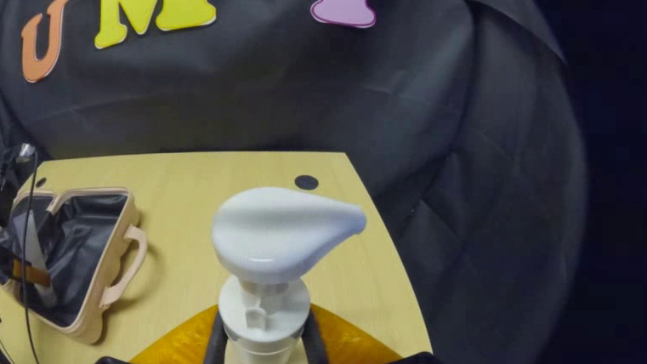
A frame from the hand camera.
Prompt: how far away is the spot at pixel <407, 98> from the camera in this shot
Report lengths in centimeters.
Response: I'd estimate 70.8 centimeters.

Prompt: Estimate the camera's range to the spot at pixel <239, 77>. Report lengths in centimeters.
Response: Its depth is about 59.4 centimeters.

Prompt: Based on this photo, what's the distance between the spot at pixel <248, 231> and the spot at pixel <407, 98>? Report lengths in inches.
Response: Roughly 28.8 inches in a straight line.

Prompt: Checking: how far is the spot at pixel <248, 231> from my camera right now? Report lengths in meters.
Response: Around 0.080 meters.

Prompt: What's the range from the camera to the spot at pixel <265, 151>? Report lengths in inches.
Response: It's roughly 28.1 inches from the lens.

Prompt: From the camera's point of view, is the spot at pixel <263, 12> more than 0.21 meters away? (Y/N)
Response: Y

